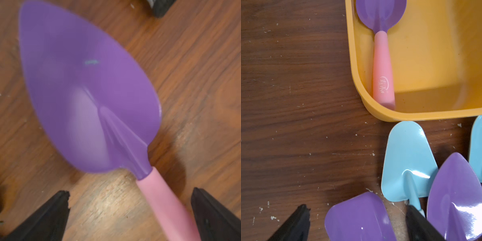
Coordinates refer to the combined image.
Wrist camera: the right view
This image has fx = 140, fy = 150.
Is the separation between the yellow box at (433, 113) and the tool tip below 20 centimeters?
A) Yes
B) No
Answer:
A) Yes
